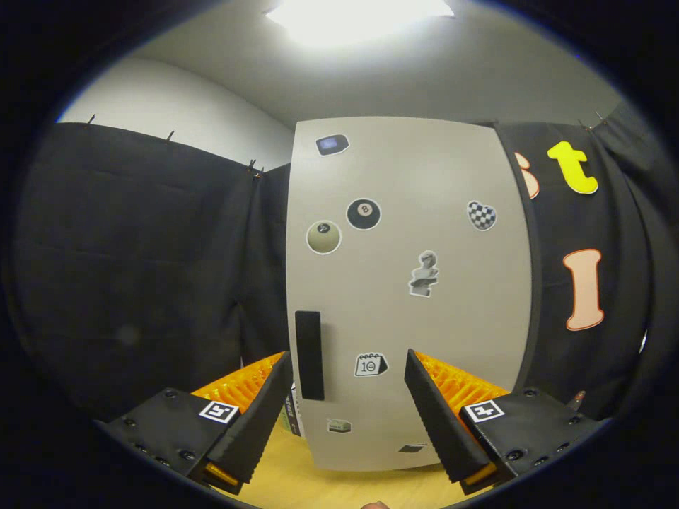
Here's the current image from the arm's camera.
lens-to-point at column 243, row 125 distance (millimetres) ... 1478
the point at column 225, row 408 depth (from camera) (millimetres) ... 64
the point at column 192, row 242-the point at column 199, row 121 closer to camera ... point at column 192, row 242
the point at column 216, row 111 camera range (millimetres) ... 1208
d(the point at column 245, row 215, the point at column 290, row 121) (millimetres) ... 1591
farther from viewpoint the point at column 290, row 121 vs the point at column 245, row 215 ... point at column 290, row 121
distance from the point at column 225, row 408 to the point at column 216, row 111 (millimetres) ... 1942
